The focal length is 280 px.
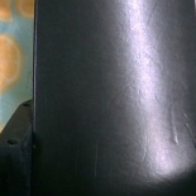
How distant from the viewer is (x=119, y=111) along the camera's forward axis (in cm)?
8.5

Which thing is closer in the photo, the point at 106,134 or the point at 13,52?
the point at 106,134

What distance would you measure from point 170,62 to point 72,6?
0.037 m

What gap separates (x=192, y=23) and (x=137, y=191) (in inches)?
2.30

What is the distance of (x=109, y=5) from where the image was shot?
9.1 cm

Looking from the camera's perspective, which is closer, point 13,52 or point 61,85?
point 61,85

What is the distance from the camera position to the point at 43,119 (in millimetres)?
85

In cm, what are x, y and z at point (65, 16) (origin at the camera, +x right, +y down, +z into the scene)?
(-1.1, -2.7, 9.1)

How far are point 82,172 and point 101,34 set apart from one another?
0.143ft

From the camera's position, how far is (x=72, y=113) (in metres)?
0.084

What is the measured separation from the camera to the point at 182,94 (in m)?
0.088

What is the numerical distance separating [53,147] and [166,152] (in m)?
0.034

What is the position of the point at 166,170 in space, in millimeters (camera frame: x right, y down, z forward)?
(20, 21, 82)

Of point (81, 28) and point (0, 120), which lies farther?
point (0, 120)

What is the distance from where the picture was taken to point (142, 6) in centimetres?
9.2

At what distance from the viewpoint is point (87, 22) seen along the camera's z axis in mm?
90

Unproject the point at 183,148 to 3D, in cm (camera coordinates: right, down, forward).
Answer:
(2.6, 1.5, 8.4)

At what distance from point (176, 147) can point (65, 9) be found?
0.057 meters

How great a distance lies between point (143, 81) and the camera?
87 millimetres

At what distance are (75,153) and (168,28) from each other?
2.00 inches

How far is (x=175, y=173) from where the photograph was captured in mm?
82
